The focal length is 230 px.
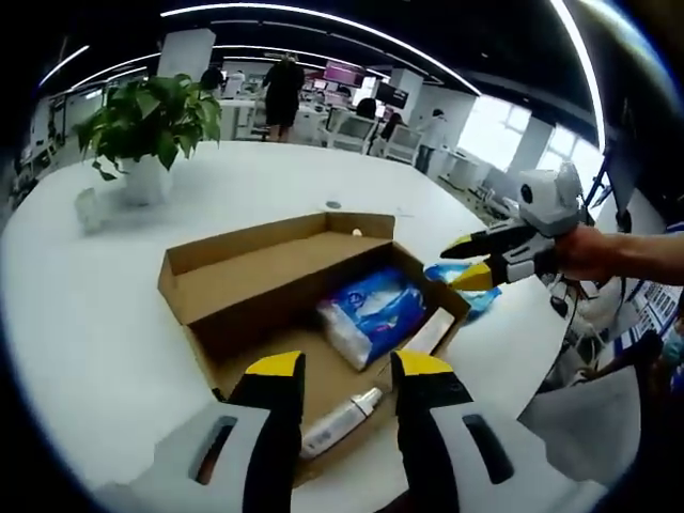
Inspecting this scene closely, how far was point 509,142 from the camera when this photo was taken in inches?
146.00

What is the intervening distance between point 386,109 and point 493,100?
3.175 meters

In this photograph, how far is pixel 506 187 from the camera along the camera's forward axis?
3.685m

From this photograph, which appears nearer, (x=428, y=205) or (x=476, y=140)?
(x=428, y=205)

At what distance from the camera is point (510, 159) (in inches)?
148.08

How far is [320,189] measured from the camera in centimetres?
61.2

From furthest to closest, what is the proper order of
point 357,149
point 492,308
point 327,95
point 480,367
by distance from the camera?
1. point 327,95
2. point 357,149
3. point 492,308
4. point 480,367

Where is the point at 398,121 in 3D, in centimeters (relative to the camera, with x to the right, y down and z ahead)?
(70.5, -197.6, 288.6)

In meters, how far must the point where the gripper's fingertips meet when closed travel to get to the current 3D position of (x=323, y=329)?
0.160

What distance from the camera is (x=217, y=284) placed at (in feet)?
0.711

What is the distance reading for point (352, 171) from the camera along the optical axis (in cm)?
81.9

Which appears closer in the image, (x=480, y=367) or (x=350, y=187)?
(x=480, y=367)

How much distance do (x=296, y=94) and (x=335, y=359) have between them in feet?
9.257

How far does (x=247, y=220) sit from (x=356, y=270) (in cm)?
26.0

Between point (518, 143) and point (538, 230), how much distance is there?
5399 mm

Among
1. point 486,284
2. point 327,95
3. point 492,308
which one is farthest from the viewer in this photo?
point 327,95

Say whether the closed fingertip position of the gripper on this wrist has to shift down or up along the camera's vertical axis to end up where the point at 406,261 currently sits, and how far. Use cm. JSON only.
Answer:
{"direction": "up", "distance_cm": 4.1}

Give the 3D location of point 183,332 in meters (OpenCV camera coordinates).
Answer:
(-0.208, 0.098, 0.212)

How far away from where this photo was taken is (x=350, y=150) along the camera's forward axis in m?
2.514

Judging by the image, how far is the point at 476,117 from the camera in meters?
4.320

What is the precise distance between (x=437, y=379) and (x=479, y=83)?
6466 mm

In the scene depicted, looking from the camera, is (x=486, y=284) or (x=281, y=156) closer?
(x=486, y=284)

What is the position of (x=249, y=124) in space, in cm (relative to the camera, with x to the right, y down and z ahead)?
(-134.8, -173.3, 243.3)

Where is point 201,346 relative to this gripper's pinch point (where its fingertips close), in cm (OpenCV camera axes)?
(-13.0, 3.2, 3.2)

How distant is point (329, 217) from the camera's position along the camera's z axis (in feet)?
1.393

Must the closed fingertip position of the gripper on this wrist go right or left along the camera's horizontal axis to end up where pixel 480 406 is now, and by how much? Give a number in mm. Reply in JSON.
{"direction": "right", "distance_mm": 49}

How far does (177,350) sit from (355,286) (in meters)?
0.243
